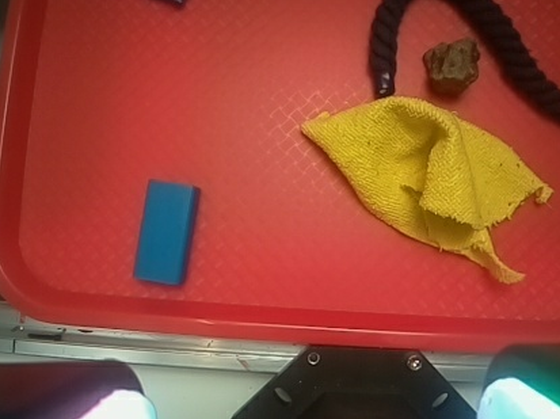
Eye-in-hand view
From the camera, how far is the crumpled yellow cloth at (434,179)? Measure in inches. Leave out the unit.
10.1
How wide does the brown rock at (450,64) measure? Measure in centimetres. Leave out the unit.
3.1
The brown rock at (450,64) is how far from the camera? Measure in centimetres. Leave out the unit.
26.6
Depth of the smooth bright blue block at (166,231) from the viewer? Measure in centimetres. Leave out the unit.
27.0
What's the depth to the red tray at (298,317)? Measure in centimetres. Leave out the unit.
27.2
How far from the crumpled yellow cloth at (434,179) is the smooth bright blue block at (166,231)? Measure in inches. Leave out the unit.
6.4
